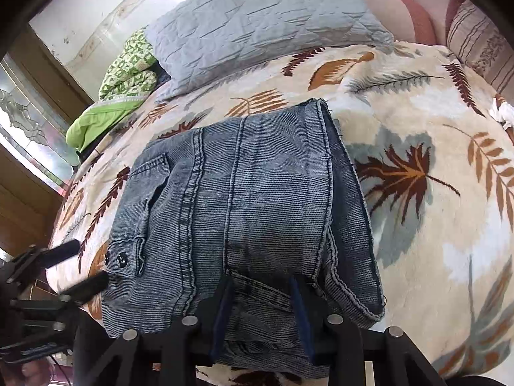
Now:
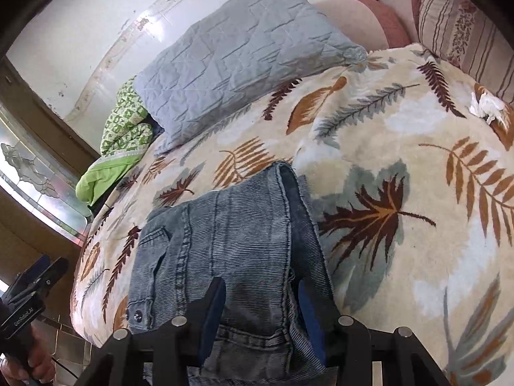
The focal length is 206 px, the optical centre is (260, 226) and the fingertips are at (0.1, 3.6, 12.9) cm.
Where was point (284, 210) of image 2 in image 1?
[324, 146]
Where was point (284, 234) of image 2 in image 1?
[324, 170]
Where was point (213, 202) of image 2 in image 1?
[239, 127]
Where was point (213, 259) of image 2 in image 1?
[234, 190]
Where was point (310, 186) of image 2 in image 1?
[342, 132]
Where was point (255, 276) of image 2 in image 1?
[289, 214]
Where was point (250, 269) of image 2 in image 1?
[284, 205]
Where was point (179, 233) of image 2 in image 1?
[187, 161]
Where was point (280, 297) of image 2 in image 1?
[317, 243]
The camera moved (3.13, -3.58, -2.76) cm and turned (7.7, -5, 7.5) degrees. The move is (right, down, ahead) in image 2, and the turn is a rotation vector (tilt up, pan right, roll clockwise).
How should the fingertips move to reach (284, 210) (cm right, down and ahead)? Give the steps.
Same point in image 1: (324, 146)
Lens distortion: small
With the camera's turn undone = (324, 146) rotated by (-7.7, 5, -7.5) degrees = (332, 166)
Parallax in x = 332 - 284 = 48 px
Pixels from centre = 332 - 260 = 72 px
Depth = (focal length * move right - pixels from centre * move ahead) / parallax = (206 * 3.13 - 72 * (-2.76)) / 48 = (644.78 - (-198.72)) / 48 = 843.5 / 48 = 17.6 cm
Right of the camera = (x - centre x) * depth / focal length = (284 - 260) * 17.6 / 206 = 2.1 cm
Down from the camera = (y - centre y) * depth / focal length = (210 - 226) * 17.6 / 206 = -1.4 cm
Offset = (right, down, depth) - fingertips = (2.1, -1.4, 17.6) - (0.1, 3.6, 12.9) = (2.0, -5.0, 4.7) cm
Is that point where the fingertips would close? no
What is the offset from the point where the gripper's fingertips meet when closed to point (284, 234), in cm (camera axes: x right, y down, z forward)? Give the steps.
Same point in image 1: (324, 170)
Lens distortion: small
With the camera's turn undone = (324, 170) rotated by (-7.7, 5, -7.5) degrees = (336, 189)
Parallax in x = 336 - 284 = 52 px
Pixels from centre = 336 - 260 = 76 px
Depth = (focal length * move right - pixels from centre * move ahead) / parallax = (206 * 3.13 - 76 * (-2.76)) / 52 = (644.78 - (-209.76)) / 52 = 854.54 / 52 = 16.4 cm
Right of the camera = (x - centre x) * depth / focal length = (284 - 260) * 16.4 / 206 = 1.9 cm
Down from the camera = (y - centre y) * depth / focal length = (234 - 226) * 16.4 / 206 = 0.6 cm
Offset = (right, down, depth) - fingertips = (1.9, 0.6, 16.4) - (0.1, 3.6, 12.9) = (1.8, -3.0, 3.5) cm
Is that point where the fingertips would close? no
